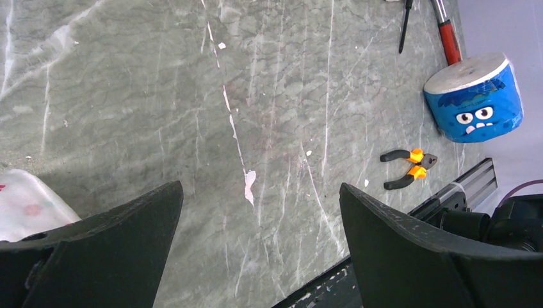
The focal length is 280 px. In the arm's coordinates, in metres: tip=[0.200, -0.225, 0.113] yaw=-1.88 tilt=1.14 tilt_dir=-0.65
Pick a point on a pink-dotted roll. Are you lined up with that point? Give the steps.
Pink-dotted roll: pixel (25, 205)
Spot straight below the gripper: (190, 189)
Gap right in the image ≈ -0.105 m
Gap up in the image ≈ -0.011 m
Image right, in the arm's axes = (cos(yaw), sin(yaw)) = (cos(-1.88), sin(-1.88)) = (-0.304, -0.953)
Image up, in the arm's axes = (-sin(yaw), cos(yaw)) = (0.953, -0.304)
Move = gap right × image right + gap up × image up = -0.105 × (-0.304, -0.953) + (-0.011) × (0.953, -0.304) = (0.021, 0.103) m
New position = tip + move = (0.200, -0.225) + (0.021, 0.103) = (0.221, -0.122) m
Distance to move = √(0.021² + 0.103²) = 0.105 m
Lined up (within 0.02 m)? 0.105 ≥ 0.02, so no
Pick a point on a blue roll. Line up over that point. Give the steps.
Blue roll: pixel (477, 103)
Spot straight below the gripper: (190, 189)
Gap right in the image ≈ 0.388 m
Gap up in the image ≈ 0.131 m
Image right, in the arm's axes = (cos(yaw), sin(yaw)) = (cos(-1.88), sin(-1.88)) = (-0.304, -0.953)
Image up, in the arm's axes = (-sin(yaw), cos(yaw)) = (0.953, -0.304)
Move = gap right × image right + gap up × image up = 0.388 × (-0.304, -0.953) + 0.131 × (0.953, -0.304) = (0.007, -0.410) m
New position = tip + move = (0.200, -0.225) + (0.007, -0.410) = (0.207, -0.635) m
Distance to move = √(0.007² + (-0.410)²) = 0.410 m
Lined up before the move (within 0.02 m)? 0.410 ≥ 0.02, so no
